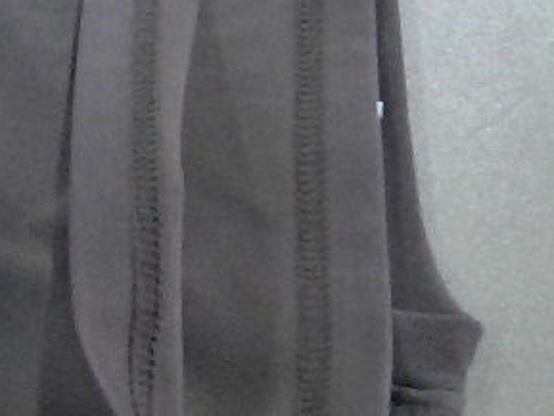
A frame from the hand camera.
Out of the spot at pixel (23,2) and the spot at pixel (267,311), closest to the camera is the spot at pixel (267,311).
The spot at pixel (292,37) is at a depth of 24.5 cm.
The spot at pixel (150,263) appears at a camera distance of 21.2 cm.
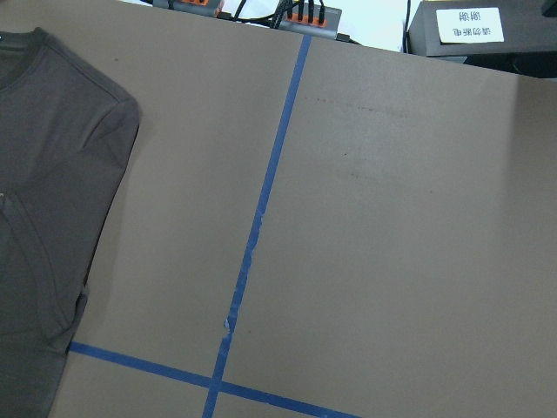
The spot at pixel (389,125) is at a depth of 45.3 cm.
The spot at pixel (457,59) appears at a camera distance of 51.4 cm.
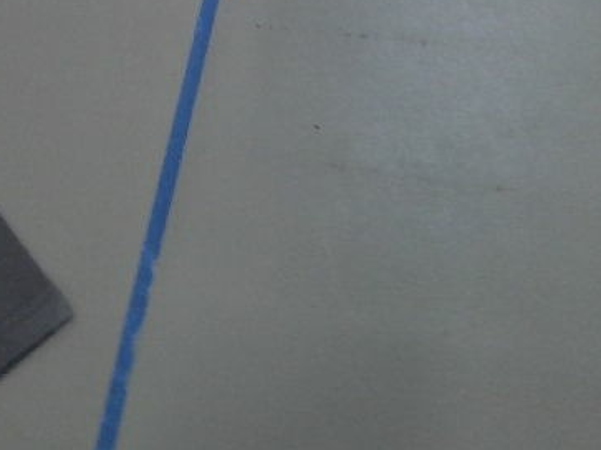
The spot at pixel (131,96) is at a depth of 43.0 cm.
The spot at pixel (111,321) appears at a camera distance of 39.3 cm.
